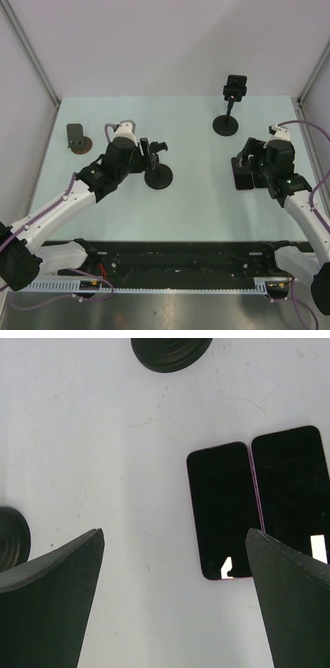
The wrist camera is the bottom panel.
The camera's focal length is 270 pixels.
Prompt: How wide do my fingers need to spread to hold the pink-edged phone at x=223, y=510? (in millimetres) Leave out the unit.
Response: 68

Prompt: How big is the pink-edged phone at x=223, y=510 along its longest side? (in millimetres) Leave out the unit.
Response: 144

